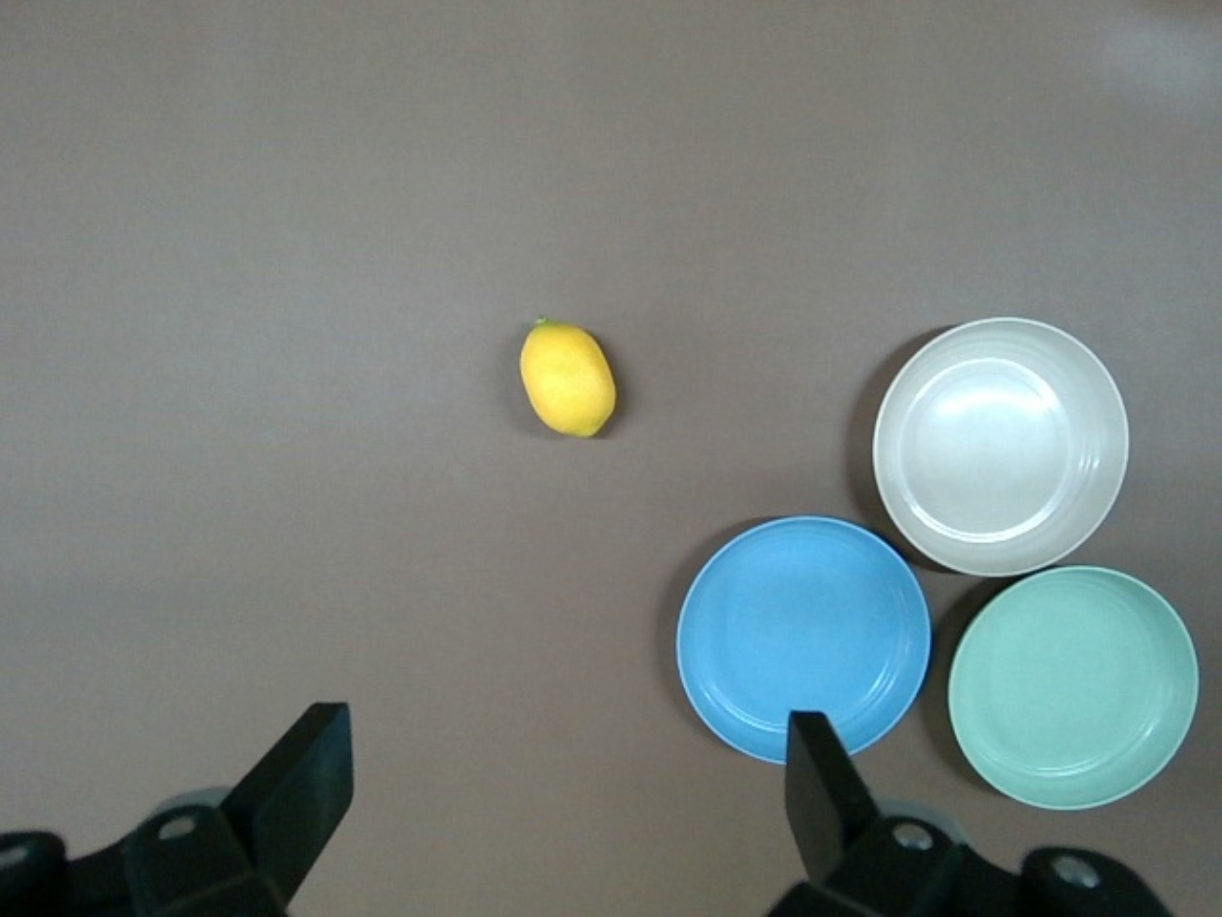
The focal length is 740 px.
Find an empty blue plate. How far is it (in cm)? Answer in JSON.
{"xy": [802, 639], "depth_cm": 59.0}
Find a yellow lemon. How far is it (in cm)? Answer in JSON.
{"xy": [569, 379], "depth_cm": 51.7}
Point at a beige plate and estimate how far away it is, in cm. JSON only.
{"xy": [997, 446], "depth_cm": 57.8}
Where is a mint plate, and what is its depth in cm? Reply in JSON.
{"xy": [1070, 684], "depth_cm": 59.8}
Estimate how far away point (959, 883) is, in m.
0.098
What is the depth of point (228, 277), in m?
0.569
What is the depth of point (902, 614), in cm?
57.9
